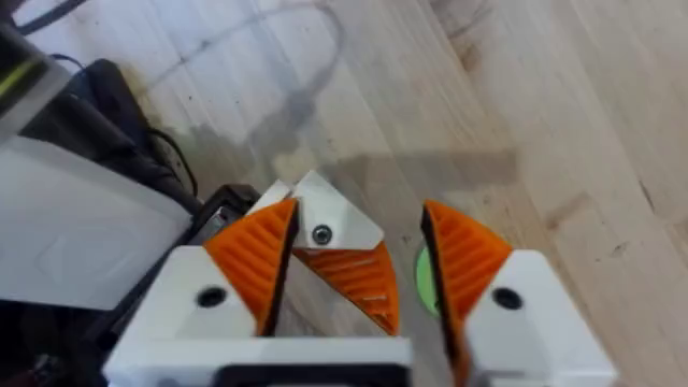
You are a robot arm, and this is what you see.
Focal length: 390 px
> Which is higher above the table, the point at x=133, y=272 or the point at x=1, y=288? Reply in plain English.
It's the point at x=1, y=288.
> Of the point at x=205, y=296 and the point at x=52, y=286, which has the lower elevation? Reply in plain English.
It's the point at x=52, y=286.
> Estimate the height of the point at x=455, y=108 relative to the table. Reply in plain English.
It's 0.000 m up.
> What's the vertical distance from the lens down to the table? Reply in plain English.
It's 0.368 m up.
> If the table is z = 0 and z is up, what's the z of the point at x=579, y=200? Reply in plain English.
It's 0.000 m up.
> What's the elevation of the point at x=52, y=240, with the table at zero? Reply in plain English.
Its height is 0.235 m.
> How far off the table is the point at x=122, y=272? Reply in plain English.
Its height is 0.208 m.
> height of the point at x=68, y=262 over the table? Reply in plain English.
Its height is 0.228 m.
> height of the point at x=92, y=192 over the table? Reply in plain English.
It's 0.228 m up.
